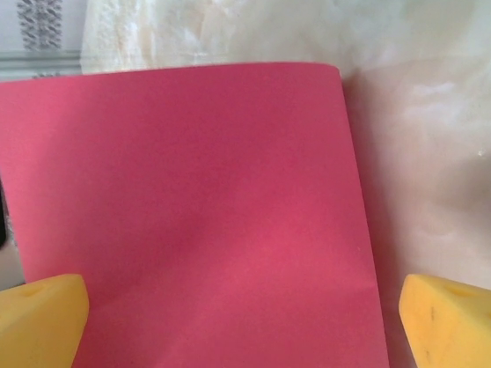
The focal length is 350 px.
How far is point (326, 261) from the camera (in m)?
0.12
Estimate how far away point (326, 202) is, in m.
0.12
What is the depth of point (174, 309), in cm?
10.4
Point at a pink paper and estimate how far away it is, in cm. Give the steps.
Location: (196, 189)
Endpoints: (16, 237), (363, 211)
Apparent size = √((363 − 16)² + (237 − 211)²) = 348 px
True size ≈ 11.0 cm
Depth = focal length × true size / apparent size = 350 × 11.0 / 348 = 11.1 cm
